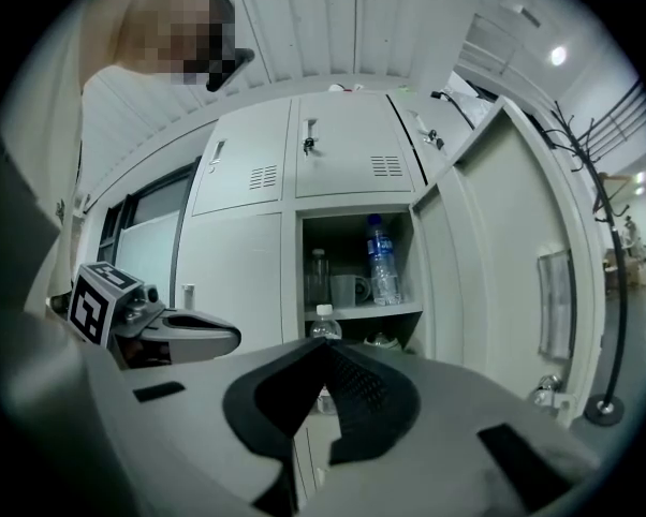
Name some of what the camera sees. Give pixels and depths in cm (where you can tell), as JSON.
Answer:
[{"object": "shelf", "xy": [362, 309], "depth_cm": 32.9}, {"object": "door", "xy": [482, 265]}, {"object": "capped bottle", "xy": [325, 322], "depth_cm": 29.6}, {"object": "mug", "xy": [347, 290], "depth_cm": 35.9}, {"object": "clear container", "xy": [316, 276]}, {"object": "locker", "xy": [301, 254], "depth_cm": 32.5}]

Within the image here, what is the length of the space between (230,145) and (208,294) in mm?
424

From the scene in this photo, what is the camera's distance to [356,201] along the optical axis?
31.5cm

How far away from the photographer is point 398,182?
1.035 feet

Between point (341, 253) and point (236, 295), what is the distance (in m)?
0.41

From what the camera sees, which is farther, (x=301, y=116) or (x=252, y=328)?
(x=301, y=116)

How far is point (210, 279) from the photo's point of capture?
308 mm

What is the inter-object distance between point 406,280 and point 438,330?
0.17 meters

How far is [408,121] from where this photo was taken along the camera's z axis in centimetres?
33.3

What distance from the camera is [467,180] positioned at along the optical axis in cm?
16.0

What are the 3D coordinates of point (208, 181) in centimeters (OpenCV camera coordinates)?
(-31.2, -21.0, 36.7)

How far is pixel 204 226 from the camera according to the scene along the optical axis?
33.7 cm

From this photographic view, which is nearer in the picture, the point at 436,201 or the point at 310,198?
the point at 436,201

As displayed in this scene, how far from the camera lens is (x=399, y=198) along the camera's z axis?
308 millimetres

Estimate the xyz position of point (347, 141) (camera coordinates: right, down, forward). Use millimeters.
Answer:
(59, -291, 348)

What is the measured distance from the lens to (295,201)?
1.075 ft
